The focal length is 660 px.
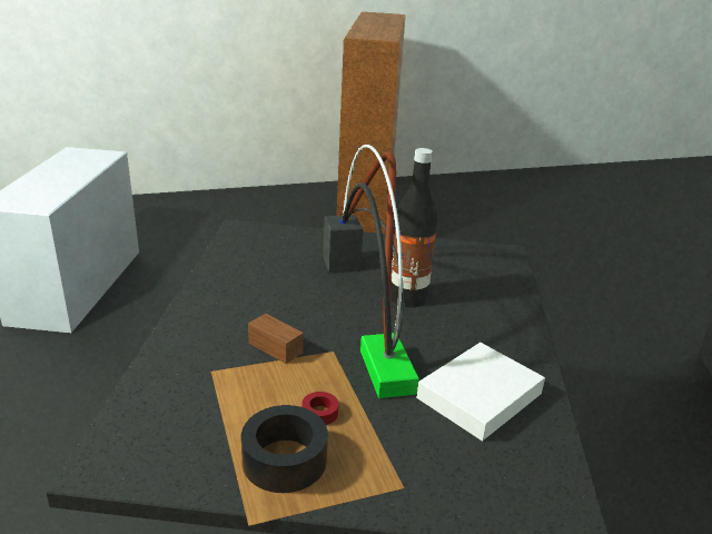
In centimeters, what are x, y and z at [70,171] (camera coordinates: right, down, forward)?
(-97.3, -32.4, 224.1)

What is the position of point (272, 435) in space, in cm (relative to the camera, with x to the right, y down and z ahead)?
(-11.8, 23.7, 92.3)

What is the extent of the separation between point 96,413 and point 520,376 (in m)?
1.28

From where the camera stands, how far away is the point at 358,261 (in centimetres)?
136.8

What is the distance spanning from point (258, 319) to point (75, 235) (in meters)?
1.24

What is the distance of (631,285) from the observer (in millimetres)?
2624

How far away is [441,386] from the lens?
100.6 cm

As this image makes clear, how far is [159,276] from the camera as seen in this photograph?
2.50 m

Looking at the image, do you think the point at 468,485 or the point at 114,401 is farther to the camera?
the point at 114,401

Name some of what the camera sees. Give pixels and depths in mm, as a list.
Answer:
- block (275,338): 1083 mm
- bottle (416,235): 1190 mm
- box (481,389): 1004 mm

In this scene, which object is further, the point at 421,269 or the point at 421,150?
the point at 421,269

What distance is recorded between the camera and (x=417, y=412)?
1.00m

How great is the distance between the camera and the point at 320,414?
0.96 meters

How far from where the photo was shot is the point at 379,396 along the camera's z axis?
1.02 metres

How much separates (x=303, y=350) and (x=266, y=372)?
0.274ft

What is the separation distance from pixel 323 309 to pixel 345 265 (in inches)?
6.08

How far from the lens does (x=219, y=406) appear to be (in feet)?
3.25

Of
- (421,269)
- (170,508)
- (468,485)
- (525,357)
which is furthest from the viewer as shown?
(421,269)
